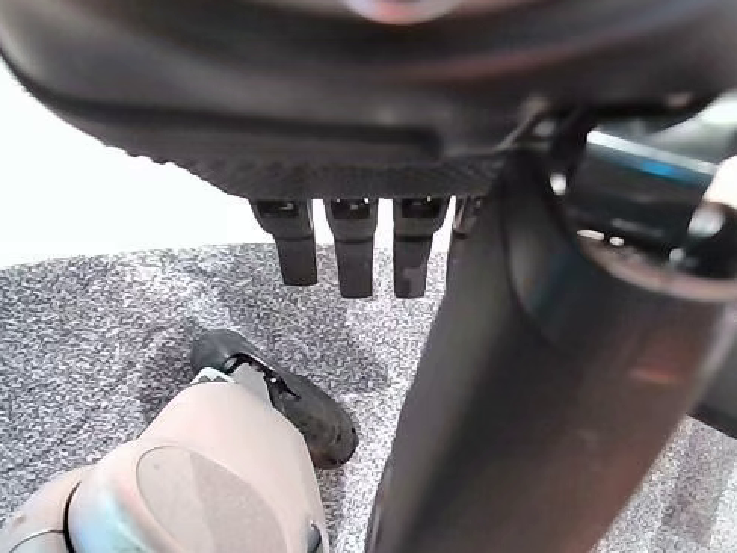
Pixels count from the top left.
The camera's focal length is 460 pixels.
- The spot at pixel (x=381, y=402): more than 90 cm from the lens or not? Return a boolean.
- false
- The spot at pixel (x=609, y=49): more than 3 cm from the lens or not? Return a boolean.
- true
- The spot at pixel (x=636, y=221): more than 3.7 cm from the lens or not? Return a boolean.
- true
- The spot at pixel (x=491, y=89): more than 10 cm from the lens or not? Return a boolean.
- false
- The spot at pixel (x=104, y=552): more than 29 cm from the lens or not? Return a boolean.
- false
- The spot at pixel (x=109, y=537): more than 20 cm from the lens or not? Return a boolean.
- false
